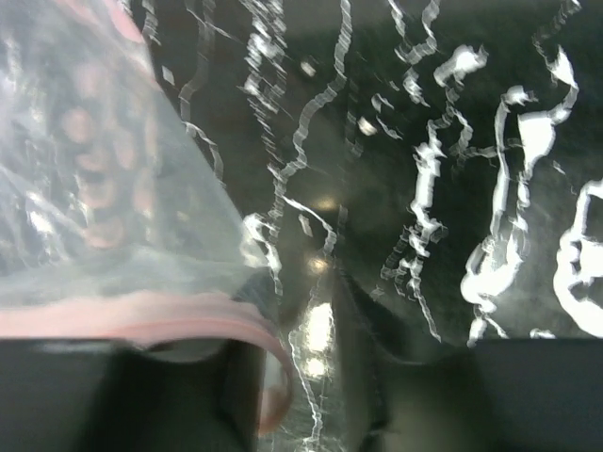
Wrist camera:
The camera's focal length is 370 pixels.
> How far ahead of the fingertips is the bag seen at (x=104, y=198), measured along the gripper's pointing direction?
11.8 centimeters or so.
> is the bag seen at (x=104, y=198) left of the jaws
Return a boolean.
true
